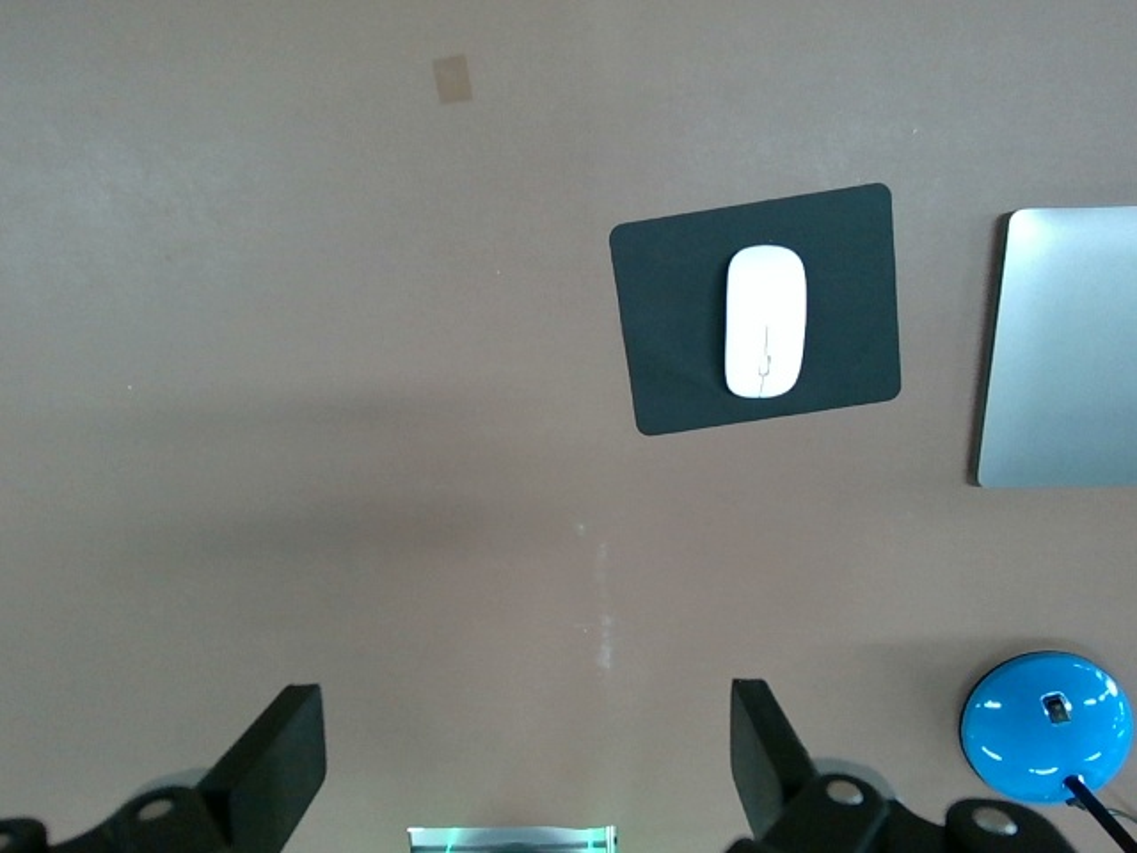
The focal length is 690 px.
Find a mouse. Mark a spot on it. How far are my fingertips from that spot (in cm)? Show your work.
Where the fingertips would meet: pixel (530, 694), depth: about 16.4 cm
Mouse: pixel (764, 274), depth: about 49.9 cm
Ahead = object depth - fingertip depth = 49.9 - 16.4 = 33.5 cm
Right of the fingertips: about 14.9 cm
Down from the fingertips: about -17.8 cm
Distance = sqrt(ahead^2 + right^2 + down^2) = sqrt(33.5^2 + 14.9^2 + (-17.8)^2) = 40.8 cm
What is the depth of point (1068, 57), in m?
0.476
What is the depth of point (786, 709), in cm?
60.4
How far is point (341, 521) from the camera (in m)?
0.569
